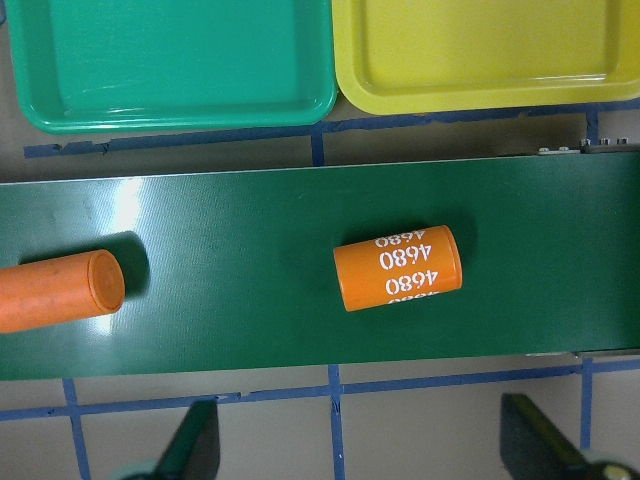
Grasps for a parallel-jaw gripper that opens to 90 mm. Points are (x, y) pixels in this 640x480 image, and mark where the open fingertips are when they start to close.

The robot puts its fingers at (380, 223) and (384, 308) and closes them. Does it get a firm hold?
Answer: Yes

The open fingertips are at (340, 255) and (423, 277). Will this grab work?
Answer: No

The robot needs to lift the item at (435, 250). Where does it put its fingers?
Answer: [[386, 219], [402, 307]]

